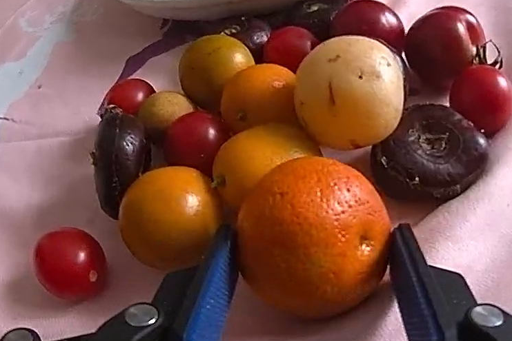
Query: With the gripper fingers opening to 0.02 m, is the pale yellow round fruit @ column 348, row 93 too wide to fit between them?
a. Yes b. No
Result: a
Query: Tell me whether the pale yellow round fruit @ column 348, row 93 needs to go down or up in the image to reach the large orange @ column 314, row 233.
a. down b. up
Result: a
